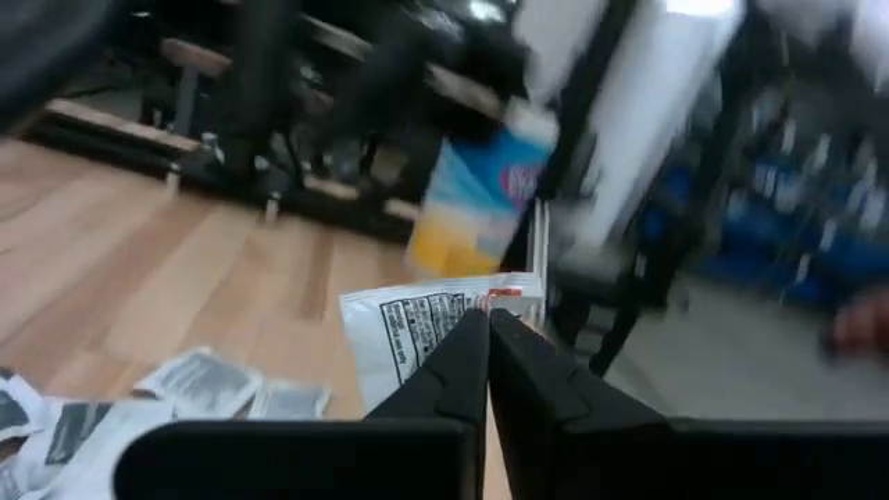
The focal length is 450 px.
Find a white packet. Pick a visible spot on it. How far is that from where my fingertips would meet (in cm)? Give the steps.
Where the fingertips would meet: pixel (489, 332), depth ~ 11.0 cm
White packet: pixel (209, 386), depth ~ 26.0 cm
Ahead = object depth - fingertip depth = 26.0 - 11.0 = 15.0 cm
Right of the fingertips ~ -14.9 cm
Down from the fingertips ~ 5.8 cm
Distance = sqrt(ahead**2 + right**2 + down**2) = sqrt(15.0**2 + (-14.9)**2 + 5.8**2) = 21.9 cm
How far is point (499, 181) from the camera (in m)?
0.450
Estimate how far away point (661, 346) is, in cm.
290.4
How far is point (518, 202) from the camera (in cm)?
47.1
